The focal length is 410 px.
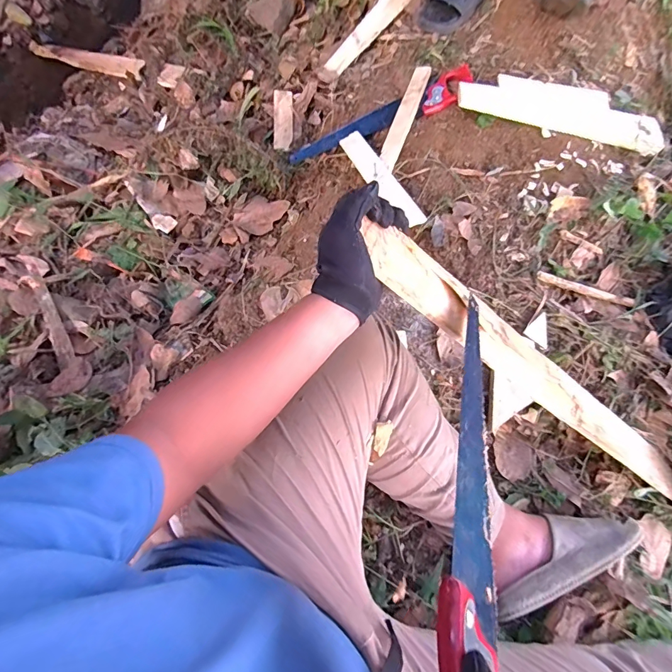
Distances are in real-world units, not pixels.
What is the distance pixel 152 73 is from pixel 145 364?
3.492 ft

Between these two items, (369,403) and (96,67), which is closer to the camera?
(369,403)

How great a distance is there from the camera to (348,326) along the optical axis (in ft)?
1.446

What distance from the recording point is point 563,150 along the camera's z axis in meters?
0.931

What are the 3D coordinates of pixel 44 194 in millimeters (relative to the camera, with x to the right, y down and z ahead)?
(-752, -366, 1048)

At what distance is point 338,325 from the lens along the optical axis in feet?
1.417

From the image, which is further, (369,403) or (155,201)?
(155,201)

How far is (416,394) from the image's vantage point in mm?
565

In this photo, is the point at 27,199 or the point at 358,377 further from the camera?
the point at 27,199

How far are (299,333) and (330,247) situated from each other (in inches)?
3.76

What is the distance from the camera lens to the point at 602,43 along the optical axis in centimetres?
108.7

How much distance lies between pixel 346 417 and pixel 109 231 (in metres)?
0.857

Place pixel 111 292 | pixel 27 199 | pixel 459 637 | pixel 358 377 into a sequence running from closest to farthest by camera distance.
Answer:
1. pixel 459 637
2. pixel 358 377
3. pixel 111 292
4. pixel 27 199

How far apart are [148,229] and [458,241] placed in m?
0.747

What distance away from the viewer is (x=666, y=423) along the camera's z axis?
795 millimetres

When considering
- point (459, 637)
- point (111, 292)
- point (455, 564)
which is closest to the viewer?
point (459, 637)

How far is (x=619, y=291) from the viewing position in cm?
87.9

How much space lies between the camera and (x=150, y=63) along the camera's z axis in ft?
4.313

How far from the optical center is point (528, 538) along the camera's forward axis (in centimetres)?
61.1

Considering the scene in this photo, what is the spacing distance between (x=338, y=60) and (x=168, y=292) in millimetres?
852

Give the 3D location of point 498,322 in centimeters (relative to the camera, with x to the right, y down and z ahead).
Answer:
(22.5, -1.9, 56.5)

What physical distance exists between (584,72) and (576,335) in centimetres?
69.7

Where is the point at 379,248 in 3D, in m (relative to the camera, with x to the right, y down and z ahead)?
(0.048, -0.098, 0.453)
